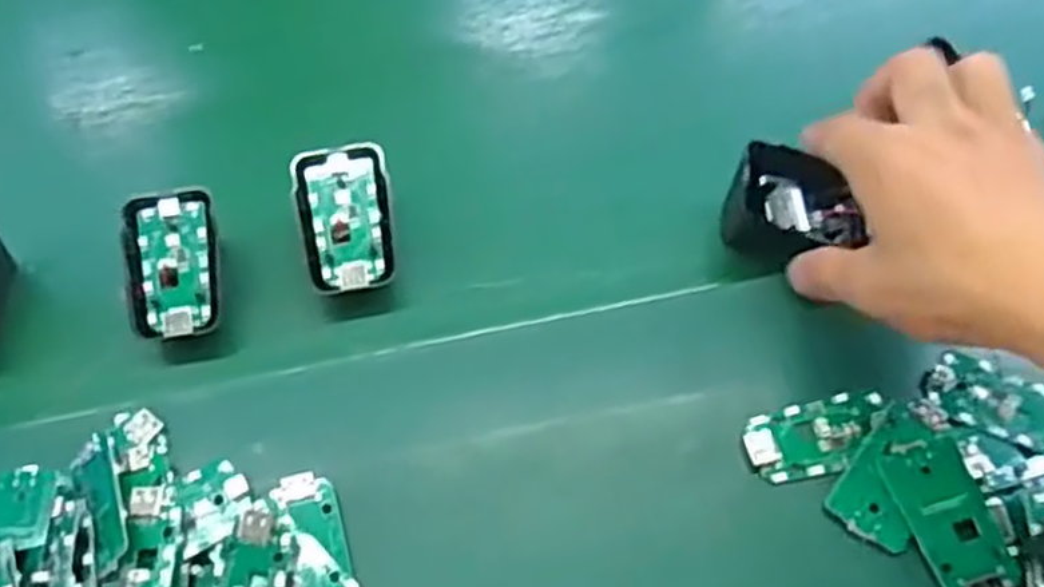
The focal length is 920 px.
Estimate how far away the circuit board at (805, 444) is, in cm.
38.5
